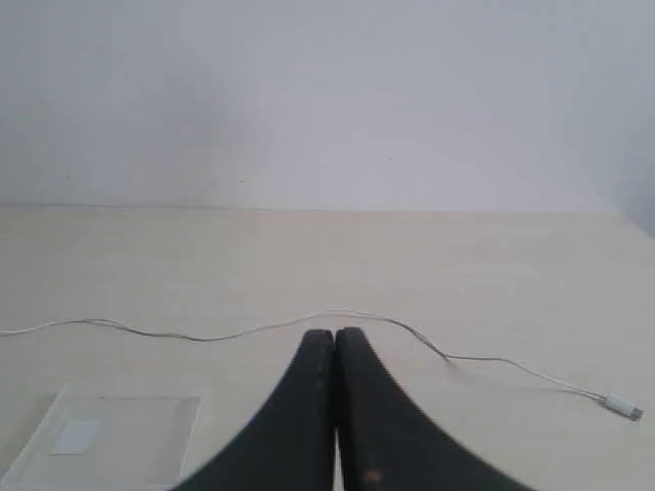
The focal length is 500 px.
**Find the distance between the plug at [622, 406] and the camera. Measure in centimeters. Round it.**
I'd say 40 centimeters.

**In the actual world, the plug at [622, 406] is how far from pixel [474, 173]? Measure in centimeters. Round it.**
Close to 37 centimeters.

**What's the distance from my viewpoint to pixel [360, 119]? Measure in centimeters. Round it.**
67 centimeters from the camera.

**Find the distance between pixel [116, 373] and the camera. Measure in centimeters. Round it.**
It's 42 centimeters away.

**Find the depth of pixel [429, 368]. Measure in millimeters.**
Around 431 millimeters.

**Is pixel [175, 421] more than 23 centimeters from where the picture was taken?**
Yes.

